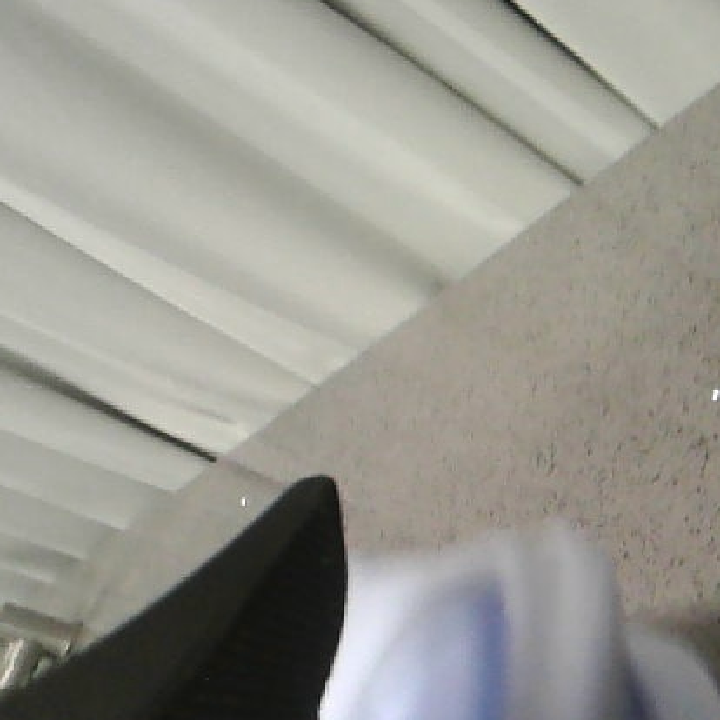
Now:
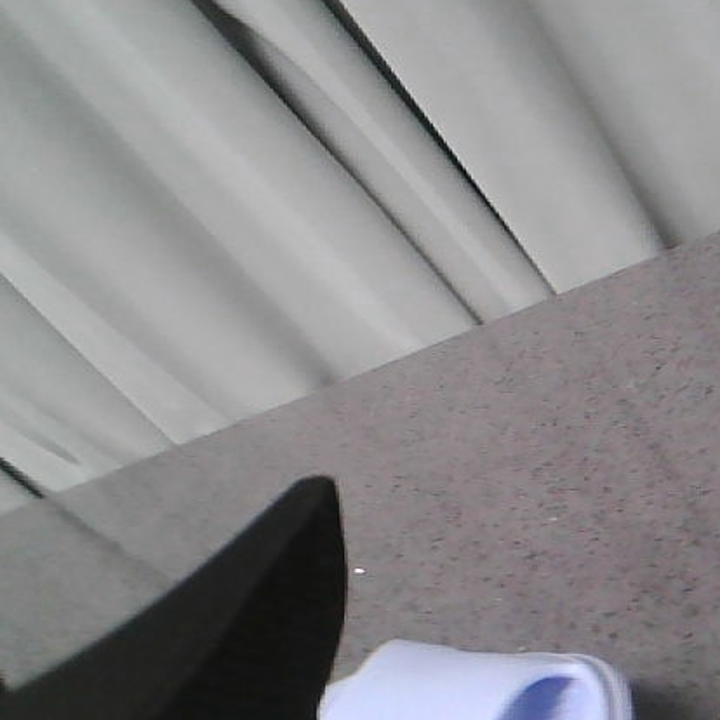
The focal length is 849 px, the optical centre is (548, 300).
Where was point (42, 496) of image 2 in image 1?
[215, 459]
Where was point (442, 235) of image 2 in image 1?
[510, 95]
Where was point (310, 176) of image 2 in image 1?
[346, 69]
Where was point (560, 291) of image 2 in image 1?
[662, 121]
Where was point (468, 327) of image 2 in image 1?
[569, 192]
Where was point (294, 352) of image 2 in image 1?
[397, 265]
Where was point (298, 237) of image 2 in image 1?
[358, 142]
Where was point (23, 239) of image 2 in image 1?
[93, 220]
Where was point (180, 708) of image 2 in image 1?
on the gripper
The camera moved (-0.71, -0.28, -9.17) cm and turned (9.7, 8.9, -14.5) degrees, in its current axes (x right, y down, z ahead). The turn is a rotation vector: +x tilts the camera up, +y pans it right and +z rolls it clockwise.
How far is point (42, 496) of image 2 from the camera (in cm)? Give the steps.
Match in image 1: (215, 459)
Lens distortion: small
With the camera's turn undone = (215, 459) rotated by (-9.7, -8.9, 14.5) degrees = (-19, 513)
Disparity in x = -19 - 42 = -61 px
Pixels from centre = -19 - 548 = -567 px
Depth = (focal length · move right - pixels from centre · move ahead) / disparity = (849 · (-0.71) - (-567) · (-9.17)) / (-61) = (-602.79 - 5199.39) / (-61) = -5802.18 / (-61) = 95.1 cm
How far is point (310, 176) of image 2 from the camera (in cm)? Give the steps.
Match in image 1: (346, 69)
Lens distortion: small
With the camera's turn undone = (346, 69) rotated by (-9.7, -8.9, 14.5) degrees = (260, 150)
Disparity in x = 260 - 310 = -50 px
Pixels from centre = 260 - 548 = -288 px
Depth = (focal length · move right - pixels from centre · move ahead) / disparity = (849 · (-0.71) - (-288) · (-9.17)) / (-50) = (-602.79 - 2640.96) / (-50) = -3243.75 / (-50) = 64.9 cm
